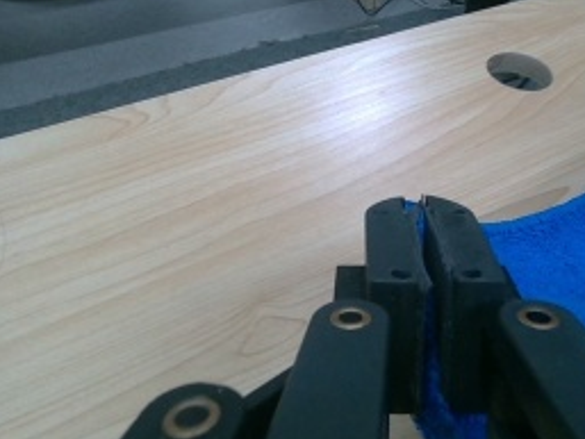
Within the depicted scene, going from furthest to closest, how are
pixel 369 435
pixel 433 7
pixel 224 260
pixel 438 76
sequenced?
pixel 433 7 → pixel 438 76 → pixel 224 260 → pixel 369 435

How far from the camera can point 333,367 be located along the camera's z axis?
0.207ft

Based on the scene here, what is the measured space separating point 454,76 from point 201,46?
3.949 ft

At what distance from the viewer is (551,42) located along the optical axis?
36.9 centimetres

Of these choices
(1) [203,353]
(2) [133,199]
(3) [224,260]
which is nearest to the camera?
(1) [203,353]

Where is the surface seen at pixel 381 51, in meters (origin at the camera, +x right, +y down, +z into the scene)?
(0.066, -0.126, 0.361)

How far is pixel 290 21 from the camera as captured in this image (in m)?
1.51

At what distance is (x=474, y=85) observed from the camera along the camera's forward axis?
33.3 centimetres

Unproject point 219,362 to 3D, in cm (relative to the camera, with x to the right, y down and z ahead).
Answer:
(-2.9, 5.9, 21.0)

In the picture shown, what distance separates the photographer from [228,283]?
0.23 meters

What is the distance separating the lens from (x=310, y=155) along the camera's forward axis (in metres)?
0.29

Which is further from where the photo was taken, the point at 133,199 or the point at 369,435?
the point at 133,199

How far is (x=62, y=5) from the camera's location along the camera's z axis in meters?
1.58

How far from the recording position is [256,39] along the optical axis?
1.44 meters

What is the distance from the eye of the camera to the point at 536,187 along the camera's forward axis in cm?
26.7

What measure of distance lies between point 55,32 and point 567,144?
1525 millimetres

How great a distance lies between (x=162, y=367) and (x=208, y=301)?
0.110 feet

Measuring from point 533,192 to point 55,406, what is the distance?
0.25 metres

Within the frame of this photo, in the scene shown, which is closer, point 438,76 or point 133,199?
point 133,199

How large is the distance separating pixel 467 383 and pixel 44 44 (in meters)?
1.61

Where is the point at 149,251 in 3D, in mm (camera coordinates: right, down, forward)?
(-67, 15, 249)

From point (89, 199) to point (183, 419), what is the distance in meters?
0.23

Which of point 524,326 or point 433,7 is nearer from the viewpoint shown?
point 524,326
